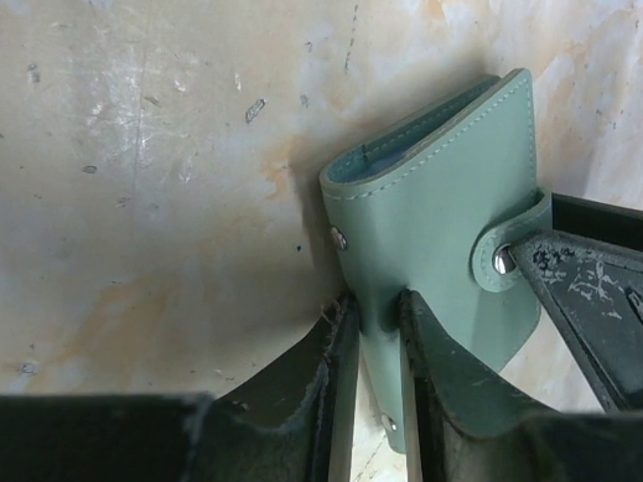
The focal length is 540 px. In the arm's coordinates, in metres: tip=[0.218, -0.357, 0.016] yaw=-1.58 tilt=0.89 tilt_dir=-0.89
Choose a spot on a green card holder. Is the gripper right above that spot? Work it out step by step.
Green card holder: at (424, 211)
Spot straight below the gripper: (375, 303)
Error right in the image ≈ 0.010 m
Error up in the image ≈ 0.027 m
Image right, in the arm's axes = (cos(yaw), sin(yaw)) = (cos(-1.58), sin(-1.58)) = (-0.009, -1.000)
Image up, in the arm's axes = (-sin(yaw), cos(yaw)) = (1.000, -0.009)
Move = error right × image right + error up × image up = 0.010 × (-0.009, -1.000) + 0.027 × (1.000, -0.009) = (0.027, -0.010) m
New position = tip + move = (0.218, -0.357) + (0.027, -0.010) = (0.245, -0.367) m
Distance to move = √(0.027² + (-0.010)²) = 0.029 m
Lined up (within 0.02 m)? 0.029 ≥ 0.02, so no
